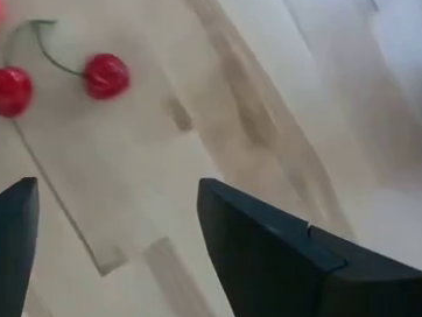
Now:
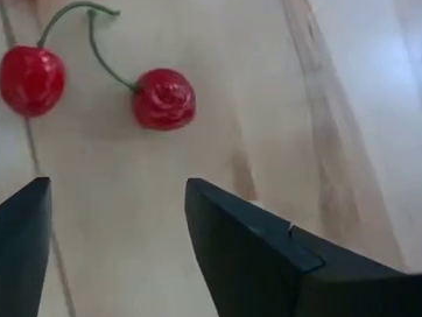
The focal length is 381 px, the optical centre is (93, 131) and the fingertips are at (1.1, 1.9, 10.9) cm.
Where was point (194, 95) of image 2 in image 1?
[127, 66]
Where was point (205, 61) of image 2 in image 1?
[130, 36]
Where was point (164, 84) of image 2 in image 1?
[103, 65]
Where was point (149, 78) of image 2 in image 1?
[91, 65]
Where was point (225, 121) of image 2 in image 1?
[155, 77]
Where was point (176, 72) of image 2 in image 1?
[109, 54]
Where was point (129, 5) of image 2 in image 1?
[62, 11]
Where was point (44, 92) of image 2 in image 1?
[19, 97]
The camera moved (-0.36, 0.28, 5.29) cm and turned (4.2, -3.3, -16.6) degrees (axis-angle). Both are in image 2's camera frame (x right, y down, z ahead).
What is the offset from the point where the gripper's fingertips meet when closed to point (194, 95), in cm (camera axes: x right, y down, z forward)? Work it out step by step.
Match in image 1: (127, 66)
Lens distortion: small
Without the rotation = (127, 66) rotated by (-4.2, 3.3, 16.6) degrees = (162, 109)
Disparity in x = 162 - 194 = -32 px
Pixels from centre = 162 - 93 = 69 px
Depth = (focal length × move right - pixels from centre × move ahead) / disparity = (381 × (-0.36) - 69 × 5.29) / (-32) = (-137.16 - 365.01) / (-32) = -502.17 / (-32) = 15.7 cm
Right of the camera = (x - centre x) × depth / focal length = (194 - 93) × 15.7 / 381 = 4.2 cm
Down from the camera = (y - centre y) × depth / focal length = (95 - 131) × 15.7 / 381 = -1.5 cm
From the fingertips = (right, down, depth) - fingertips = (4.2, -1.5, 15.7) - (1.1, 1.9, 10.9) = (3.1, -3.4, 4.8) cm
Between the fingers? no
